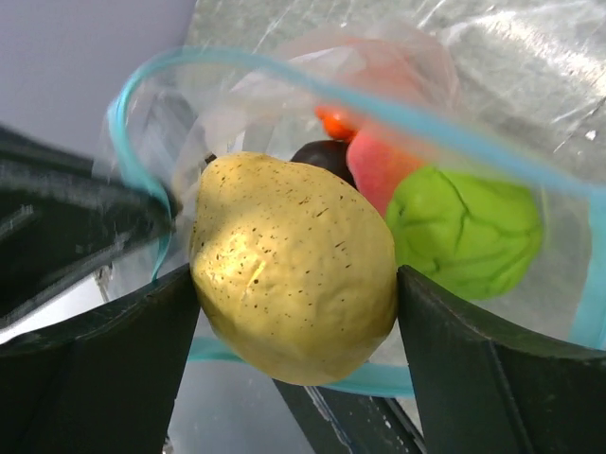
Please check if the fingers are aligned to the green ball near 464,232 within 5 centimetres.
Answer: No
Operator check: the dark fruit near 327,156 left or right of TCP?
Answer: Right
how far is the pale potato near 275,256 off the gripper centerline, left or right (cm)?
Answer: 0.5 centimetres to the left
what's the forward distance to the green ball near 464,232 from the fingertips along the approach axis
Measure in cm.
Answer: Around 2.9 centimetres
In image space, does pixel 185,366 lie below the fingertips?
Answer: Yes
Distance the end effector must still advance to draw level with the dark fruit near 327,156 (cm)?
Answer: Around 13.9 centimetres
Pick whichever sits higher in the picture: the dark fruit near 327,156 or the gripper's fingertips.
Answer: The dark fruit near 327,156
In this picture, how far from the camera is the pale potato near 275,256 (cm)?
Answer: Around 11.0 centimetres
